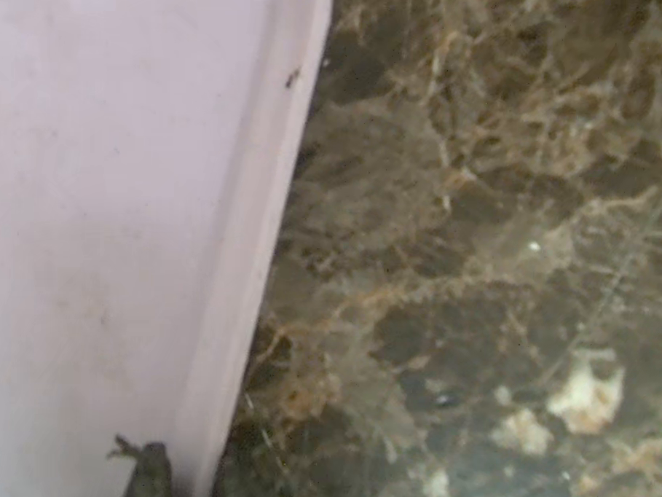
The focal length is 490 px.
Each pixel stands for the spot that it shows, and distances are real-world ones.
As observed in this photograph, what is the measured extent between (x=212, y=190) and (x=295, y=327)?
0.105 feet

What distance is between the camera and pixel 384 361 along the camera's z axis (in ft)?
0.364

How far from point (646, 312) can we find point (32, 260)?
126 millimetres

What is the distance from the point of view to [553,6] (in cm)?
11.7

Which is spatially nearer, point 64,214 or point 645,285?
point 64,214

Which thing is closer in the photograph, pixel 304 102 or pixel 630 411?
pixel 304 102

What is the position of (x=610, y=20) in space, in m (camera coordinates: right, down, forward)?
(0.057, -0.046, 0.119)

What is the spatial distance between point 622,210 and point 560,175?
1.4cm

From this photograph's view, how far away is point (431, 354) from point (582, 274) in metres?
0.035

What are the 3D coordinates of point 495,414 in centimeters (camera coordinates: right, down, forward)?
(3.1, 3.0, 11.6)

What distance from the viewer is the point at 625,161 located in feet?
0.395

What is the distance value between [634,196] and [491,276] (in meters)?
0.033

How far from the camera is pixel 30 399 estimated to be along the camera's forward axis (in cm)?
9.2

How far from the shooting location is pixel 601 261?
0.120 meters

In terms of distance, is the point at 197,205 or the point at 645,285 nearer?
the point at 197,205

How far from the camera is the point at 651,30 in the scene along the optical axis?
121 mm

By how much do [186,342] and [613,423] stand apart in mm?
87

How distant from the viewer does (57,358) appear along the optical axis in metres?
0.093

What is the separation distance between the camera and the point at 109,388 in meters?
0.097

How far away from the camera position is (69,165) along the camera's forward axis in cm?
9.2

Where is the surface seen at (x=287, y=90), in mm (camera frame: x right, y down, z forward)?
(-9, -31, 101)
